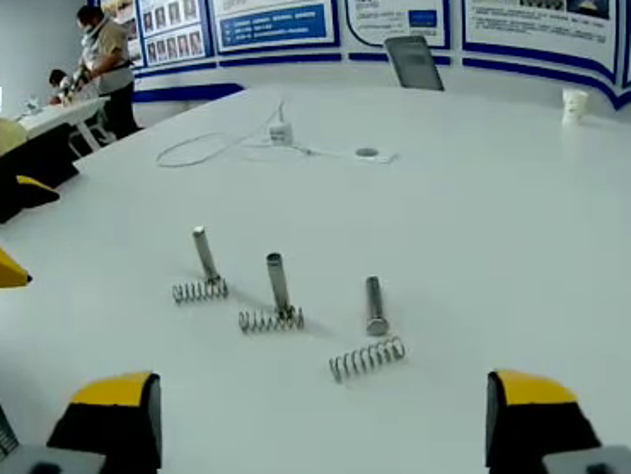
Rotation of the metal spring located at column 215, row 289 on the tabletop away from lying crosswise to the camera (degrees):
2
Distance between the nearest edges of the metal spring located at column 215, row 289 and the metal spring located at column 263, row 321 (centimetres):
4.2
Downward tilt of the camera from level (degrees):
33
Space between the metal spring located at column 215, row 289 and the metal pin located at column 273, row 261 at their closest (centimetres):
5.8
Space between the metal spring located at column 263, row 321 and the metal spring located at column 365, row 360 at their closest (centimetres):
4.8
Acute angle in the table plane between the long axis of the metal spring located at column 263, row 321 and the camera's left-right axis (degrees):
6
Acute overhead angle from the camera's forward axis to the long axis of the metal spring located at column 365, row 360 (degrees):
76
